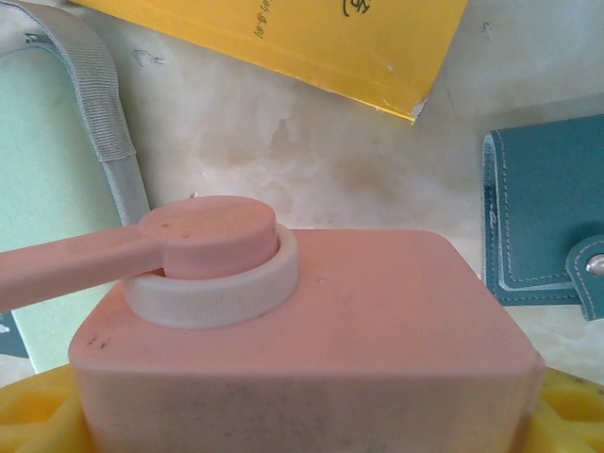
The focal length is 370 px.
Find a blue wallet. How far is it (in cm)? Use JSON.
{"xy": [544, 169], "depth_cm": 14.6}
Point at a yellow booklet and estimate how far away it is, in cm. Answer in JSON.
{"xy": [376, 52], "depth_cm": 14.5}
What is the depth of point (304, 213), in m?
0.18
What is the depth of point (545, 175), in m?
0.15
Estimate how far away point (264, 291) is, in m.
0.07
